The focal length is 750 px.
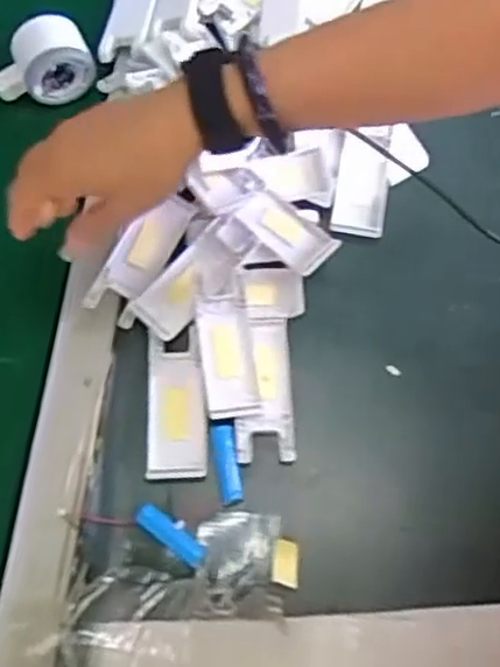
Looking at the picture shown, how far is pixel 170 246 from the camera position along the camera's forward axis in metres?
0.58

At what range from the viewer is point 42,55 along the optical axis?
0.58 m

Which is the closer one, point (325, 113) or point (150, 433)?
point (325, 113)

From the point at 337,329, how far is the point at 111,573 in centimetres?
24.4

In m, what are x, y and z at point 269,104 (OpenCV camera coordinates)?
(0.011, -0.126, 0.400)

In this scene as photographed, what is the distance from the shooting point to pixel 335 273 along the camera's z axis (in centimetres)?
60.4

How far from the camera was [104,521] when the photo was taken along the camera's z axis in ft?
1.69

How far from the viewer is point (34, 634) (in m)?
0.50

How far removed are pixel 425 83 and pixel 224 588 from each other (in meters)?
0.33

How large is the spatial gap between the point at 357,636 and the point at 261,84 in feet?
1.08

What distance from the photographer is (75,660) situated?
487 mm

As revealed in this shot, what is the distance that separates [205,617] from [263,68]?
0.33m

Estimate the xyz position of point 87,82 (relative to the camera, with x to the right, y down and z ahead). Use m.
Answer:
(-0.139, -0.216, 0.620)

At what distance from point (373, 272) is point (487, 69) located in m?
0.24

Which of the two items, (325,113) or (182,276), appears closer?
(325,113)

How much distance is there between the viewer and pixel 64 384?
0.55 m

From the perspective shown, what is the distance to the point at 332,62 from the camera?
15.40 inches

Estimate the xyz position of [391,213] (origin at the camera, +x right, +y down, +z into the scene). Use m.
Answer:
(0.112, -0.097, 0.595)

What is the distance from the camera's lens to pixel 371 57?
0.39 meters

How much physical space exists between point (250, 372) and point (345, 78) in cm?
22.6
